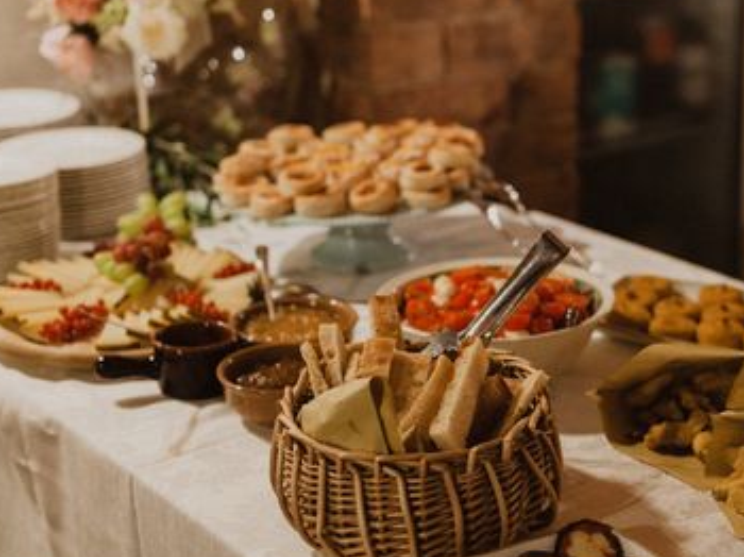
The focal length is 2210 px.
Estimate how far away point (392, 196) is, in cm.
258.4
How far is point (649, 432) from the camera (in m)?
2.203
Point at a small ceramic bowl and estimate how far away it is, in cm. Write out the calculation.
Position in the image: (526, 345)
Edge pixels: (385, 283), (594, 330)
Size in pixels = √((594 − 385)² + (330 − 283)²) = 214 px
True size ≈ 22.4 cm
Depth = focal length × true size / size in pixels = 2210 × 22.4 / 214 = 231.3 cm
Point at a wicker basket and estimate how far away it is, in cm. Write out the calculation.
Position in the image: (419, 492)
Edge pixels: (279, 500), (562, 479)
Size in pixels = √((562 − 279)² + (500 − 479)²) = 284 px
True size ≈ 24.5 cm
Depth = focal length × true size / size in pixels = 2210 × 24.5 / 284 = 190.7 cm
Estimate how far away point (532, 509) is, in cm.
196.6
